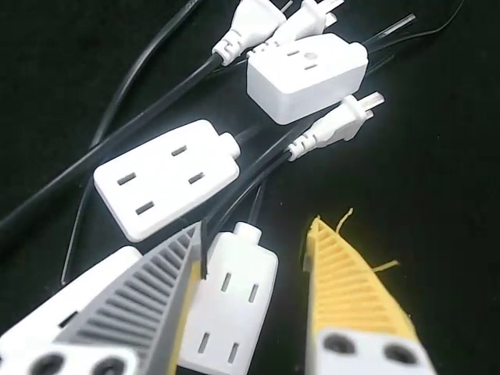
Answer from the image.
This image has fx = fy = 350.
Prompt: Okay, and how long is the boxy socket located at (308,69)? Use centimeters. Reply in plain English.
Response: Along its longest axis, the boxy socket located at (308,69) measures 5.3 cm.

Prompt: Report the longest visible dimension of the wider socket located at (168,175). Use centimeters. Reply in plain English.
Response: The longest visible dimension of the wider socket located at (168,175) is 5.7 cm.

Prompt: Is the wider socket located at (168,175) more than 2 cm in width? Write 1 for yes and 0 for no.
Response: 1

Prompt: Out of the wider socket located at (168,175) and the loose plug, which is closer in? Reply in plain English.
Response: In this photo, of the wider socket located at (168,175) and the loose plug, the one closer to the camera is the wider socket.

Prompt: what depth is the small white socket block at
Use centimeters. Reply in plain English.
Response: Measured from the camera, the small white socket block is 13.0 cm away.

